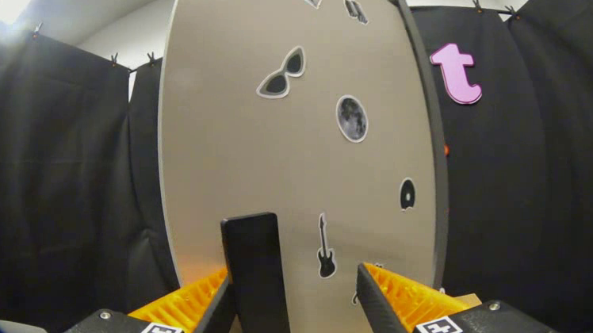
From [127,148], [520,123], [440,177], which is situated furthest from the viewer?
[127,148]

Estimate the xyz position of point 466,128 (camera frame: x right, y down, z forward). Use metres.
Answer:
(0.622, -0.158, 0.797)

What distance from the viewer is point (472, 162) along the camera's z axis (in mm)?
787

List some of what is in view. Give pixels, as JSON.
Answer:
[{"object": "black bar handle", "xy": [258, 293]}, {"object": "shoe cabinet door", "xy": [260, 143]}]

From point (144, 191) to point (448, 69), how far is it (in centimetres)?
140.3

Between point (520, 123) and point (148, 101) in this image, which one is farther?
point (148, 101)

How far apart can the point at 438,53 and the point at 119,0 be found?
2615 mm

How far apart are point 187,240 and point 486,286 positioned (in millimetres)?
1133

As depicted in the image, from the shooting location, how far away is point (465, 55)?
0.782 meters

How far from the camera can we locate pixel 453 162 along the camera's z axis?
816mm

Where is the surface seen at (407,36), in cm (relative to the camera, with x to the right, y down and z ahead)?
(18.5, -24.5, 35.1)

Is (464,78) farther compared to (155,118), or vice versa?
(155,118)

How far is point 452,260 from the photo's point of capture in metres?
0.796

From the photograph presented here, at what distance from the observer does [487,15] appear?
2.379ft

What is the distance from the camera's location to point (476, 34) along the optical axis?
0.758m

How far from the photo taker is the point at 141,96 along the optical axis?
108.0 centimetres

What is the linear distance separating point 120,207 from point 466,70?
1.574 meters

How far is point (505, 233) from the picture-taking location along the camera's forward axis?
0.717 m
